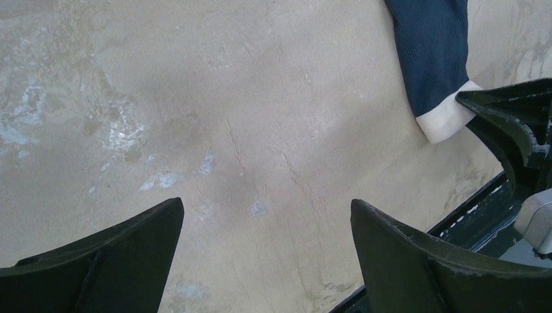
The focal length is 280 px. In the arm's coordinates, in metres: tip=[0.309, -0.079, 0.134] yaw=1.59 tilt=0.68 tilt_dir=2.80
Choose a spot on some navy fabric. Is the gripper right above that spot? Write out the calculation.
Navy fabric: pixel (430, 21)
Spot straight below the gripper: (235, 156)
Offset right in the image ≈ 0.201 m
Offset up in the image ≈ 0.132 m
Image right, in the arm's axes = (cos(yaw), sin(yaw)) = (cos(1.59), sin(1.59)) = (-0.019, 1.000)
Image up, in the arm's axes = (-sin(yaw), cos(yaw)) = (-1.000, -0.019)
Move = offset right × image right + offset up × image up = 0.201 × (-0.019, 1.000) + 0.132 × (-1.000, -0.019) = (-0.136, 0.198) m
Goal = tip + move = (0.309, -0.079) + (-0.136, 0.198) = (0.173, 0.119) m
Length of the move = √((-0.136)² + 0.198²) = 0.240 m
Lined up (within 0.02 m)? 0.240 ≥ 0.02, so no
